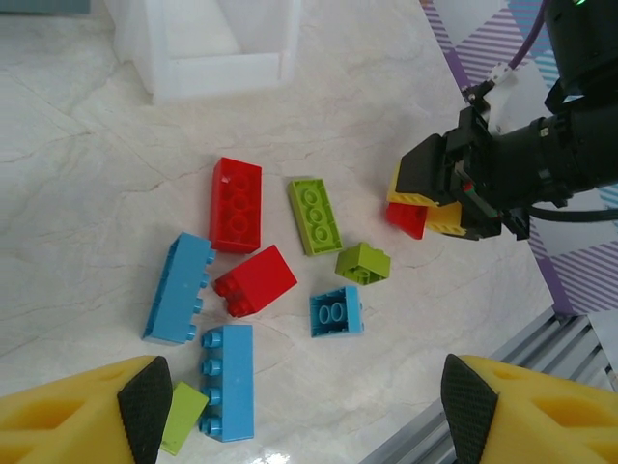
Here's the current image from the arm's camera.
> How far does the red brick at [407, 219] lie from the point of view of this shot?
0.355 meters
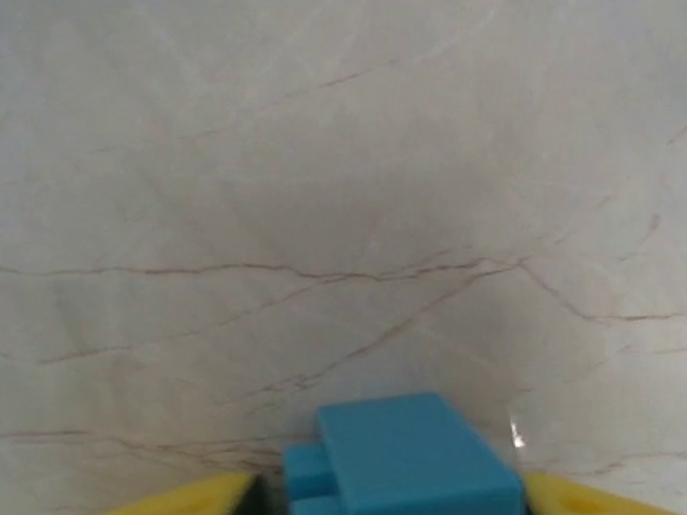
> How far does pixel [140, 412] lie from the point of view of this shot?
0.090 meters
